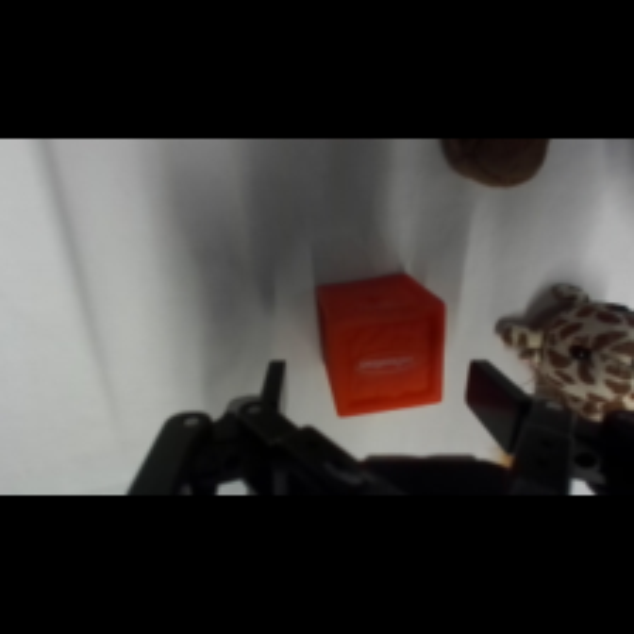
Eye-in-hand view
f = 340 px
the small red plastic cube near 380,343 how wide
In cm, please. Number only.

5.5

